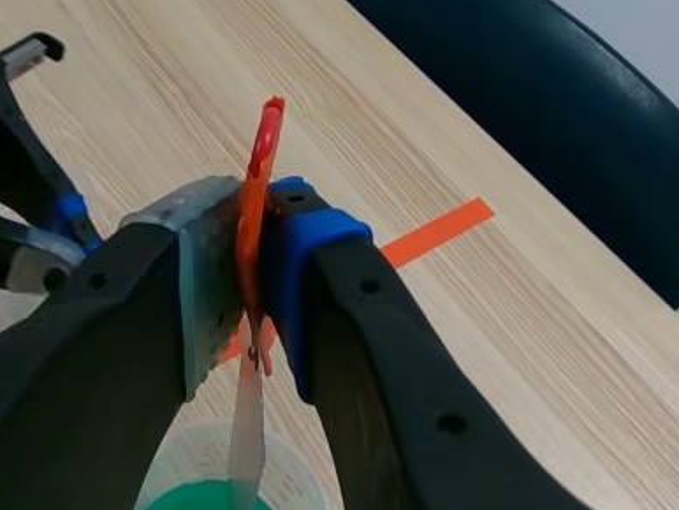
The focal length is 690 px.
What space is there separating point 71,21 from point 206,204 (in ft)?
1.735

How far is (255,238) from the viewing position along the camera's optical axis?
0.121m

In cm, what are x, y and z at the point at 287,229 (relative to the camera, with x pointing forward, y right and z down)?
(10.7, -0.8, -0.4)

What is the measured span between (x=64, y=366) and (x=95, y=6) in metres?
0.584

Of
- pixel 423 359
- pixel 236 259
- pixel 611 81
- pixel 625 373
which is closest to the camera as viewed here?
pixel 423 359

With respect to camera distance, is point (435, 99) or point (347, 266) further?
point (435, 99)

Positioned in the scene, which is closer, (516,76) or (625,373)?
(625,373)

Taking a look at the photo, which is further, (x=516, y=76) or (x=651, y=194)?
(x=516, y=76)

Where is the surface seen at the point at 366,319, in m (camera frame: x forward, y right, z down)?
(0.083, 0.003, 0.008)

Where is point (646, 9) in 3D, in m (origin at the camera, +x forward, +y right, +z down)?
(1.050, 0.479, -0.382)

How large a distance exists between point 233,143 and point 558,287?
0.267 metres

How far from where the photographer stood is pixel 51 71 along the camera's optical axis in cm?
52.3

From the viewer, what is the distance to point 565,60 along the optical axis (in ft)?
1.962

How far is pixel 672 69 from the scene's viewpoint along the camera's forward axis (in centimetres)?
115.3

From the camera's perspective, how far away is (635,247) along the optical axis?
1.849 ft

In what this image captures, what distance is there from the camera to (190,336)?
11.0 cm

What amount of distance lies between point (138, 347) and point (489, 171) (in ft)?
1.680

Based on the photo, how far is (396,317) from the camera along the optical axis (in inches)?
3.28

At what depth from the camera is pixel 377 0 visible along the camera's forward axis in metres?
0.666

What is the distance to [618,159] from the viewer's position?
574 millimetres

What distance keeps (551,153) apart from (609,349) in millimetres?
188

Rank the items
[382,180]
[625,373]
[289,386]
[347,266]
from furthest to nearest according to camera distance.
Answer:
1. [382,180]
2. [625,373]
3. [289,386]
4. [347,266]
